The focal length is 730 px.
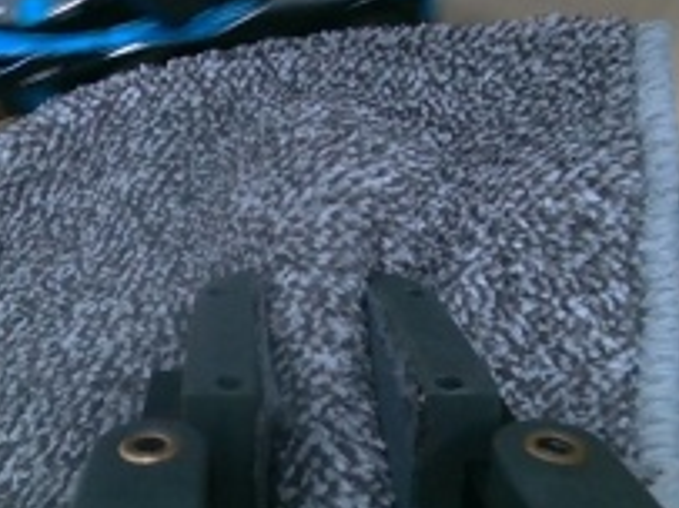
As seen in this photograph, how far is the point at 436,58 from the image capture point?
11.8 centimetres

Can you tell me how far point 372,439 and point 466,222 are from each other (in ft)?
0.108

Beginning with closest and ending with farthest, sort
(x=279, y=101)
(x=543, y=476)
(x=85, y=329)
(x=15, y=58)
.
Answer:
(x=543, y=476) < (x=85, y=329) < (x=279, y=101) < (x=15, y=58)

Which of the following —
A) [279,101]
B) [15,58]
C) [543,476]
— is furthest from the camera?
[15,58]

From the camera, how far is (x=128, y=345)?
8.5 centimetres

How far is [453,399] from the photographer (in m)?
0.068

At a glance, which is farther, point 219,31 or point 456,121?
point 219,31

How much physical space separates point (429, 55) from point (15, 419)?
0.270 ft

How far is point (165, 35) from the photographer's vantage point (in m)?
0.153

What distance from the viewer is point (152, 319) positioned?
87 mm

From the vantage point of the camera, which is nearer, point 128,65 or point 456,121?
point 456,121

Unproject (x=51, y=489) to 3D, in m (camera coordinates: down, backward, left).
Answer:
(0.026, -0.075, 0.032)

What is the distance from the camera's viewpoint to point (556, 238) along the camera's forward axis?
0.313 ft

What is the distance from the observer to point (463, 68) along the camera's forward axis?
0.380ft

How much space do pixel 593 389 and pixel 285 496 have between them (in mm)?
37

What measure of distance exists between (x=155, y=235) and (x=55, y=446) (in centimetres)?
3.1

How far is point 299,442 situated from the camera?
0.076 metres

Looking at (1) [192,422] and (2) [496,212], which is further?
(2) [496,212]

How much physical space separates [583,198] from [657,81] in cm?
2.5

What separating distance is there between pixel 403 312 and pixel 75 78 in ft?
0.340

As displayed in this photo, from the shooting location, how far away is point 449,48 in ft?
0.398

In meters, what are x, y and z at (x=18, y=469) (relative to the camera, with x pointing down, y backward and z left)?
(0.024, -0.077, 0.036)

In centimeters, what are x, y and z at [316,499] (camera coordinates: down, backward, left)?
(2.5, -7.3, 0.3)
